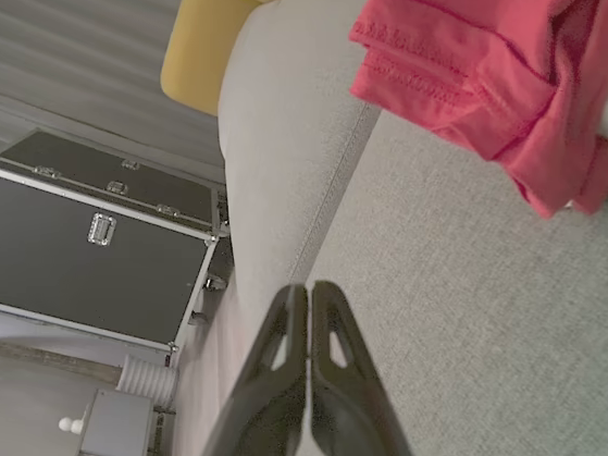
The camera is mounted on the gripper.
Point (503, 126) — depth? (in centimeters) 16.2 centimeters
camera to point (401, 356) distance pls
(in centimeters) 24.2 centimeters
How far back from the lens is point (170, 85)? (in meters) 2.754 meters
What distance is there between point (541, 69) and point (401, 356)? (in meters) 0.138 meters
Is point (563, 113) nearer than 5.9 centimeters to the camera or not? nope
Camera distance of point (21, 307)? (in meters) 2.706 meters
